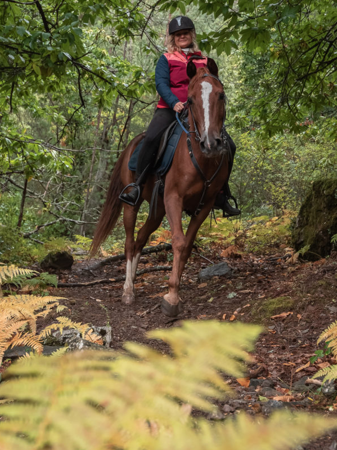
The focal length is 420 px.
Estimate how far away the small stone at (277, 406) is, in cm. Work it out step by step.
Opposite edges: (262, 412), (288, 403)
Real span ~ 15.5 cm
Apparent span = sqrt((288 - 262)**2 + (412 - 403)**2) = 28 px
Distance from the camera = focal length * real span / apparent span = 420 * 15.5 / 28 = 232.5 cm
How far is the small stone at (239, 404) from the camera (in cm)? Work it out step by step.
Opposite edges: (229, 404), (246, 402)
Real span ~ 10.0 cm
Apparent span = sqrt((246 - 229)**2 + (404 - 402)**2) = 17 px
Distance from the camera = focal length * real span / apparent span = 420 * 10.0 / 17 = 247.1 cm
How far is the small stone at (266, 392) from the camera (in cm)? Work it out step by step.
Opposite edges: (258, 391), (277, 393)
Real span ~ 12.3 cm
Apparent span = sqrt((277 - 258)**2 + (393 - 391)**2) = 19 px
Distance from the camera = focal length * real span / apparent span = 420 * 12.3 / 19 = 271.9 cm
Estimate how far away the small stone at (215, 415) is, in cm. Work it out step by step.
Opposite edges: (208, 415), (224, 415)
Real span ~ 8.1 cm
Apparent span = 224 - 208 = 16 px
Distance from the camera = focal length * real span / apparent span = 420 * 8.1 / 16 = 212.6 cm
